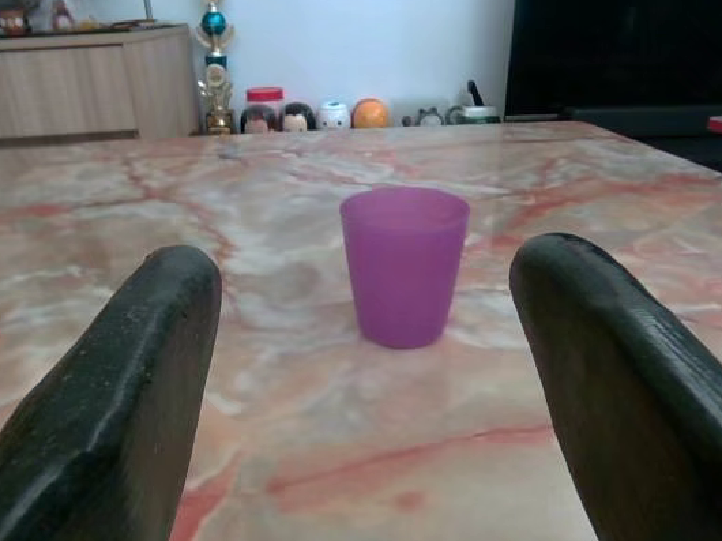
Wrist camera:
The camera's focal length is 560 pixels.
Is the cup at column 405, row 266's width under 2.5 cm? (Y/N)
N
